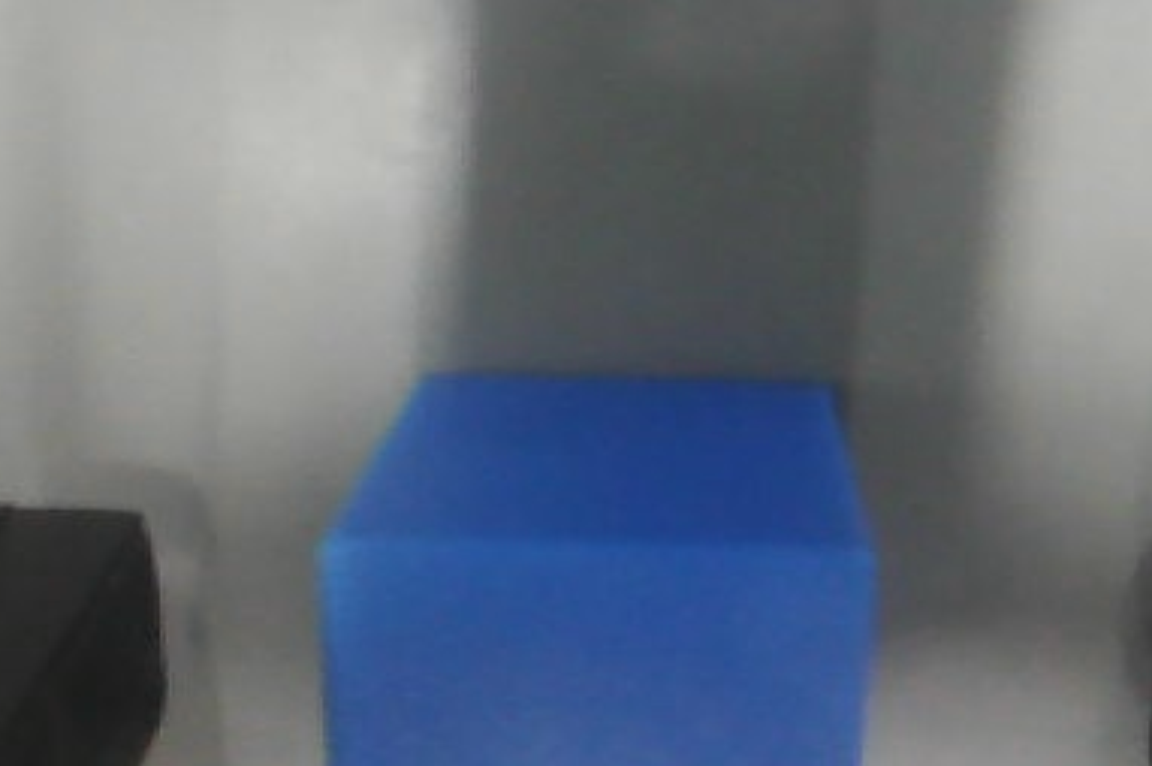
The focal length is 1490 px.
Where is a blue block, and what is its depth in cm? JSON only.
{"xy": [601, 692], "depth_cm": 9.4}
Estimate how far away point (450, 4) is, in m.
0.12
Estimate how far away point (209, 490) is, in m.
0.13
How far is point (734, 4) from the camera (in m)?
0.12
